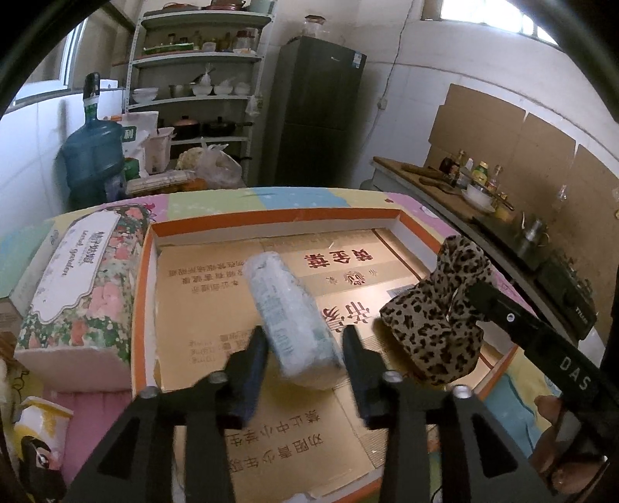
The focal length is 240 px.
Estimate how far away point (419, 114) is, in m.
1.251
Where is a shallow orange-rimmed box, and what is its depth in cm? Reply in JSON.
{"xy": [270, 219], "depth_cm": 22.9}
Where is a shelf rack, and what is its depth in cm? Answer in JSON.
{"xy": [201, 96], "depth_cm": 122.5}
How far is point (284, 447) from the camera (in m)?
0.103
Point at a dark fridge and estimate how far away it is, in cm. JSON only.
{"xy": [317, 108], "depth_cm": 147.3}
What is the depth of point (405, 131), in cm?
140.6
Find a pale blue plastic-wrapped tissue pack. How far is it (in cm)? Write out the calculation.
Location: (286, 301)
Edge pixels: (265, 332), (319, 310)
Apparent size = √((319 - 265)² + (332 - 310)²) = 58 px
Physical size ≈ 2.9 cm
Depth = focal length · physical size / apparent size = 240 · 2.9 / 58 = 12.0 cm
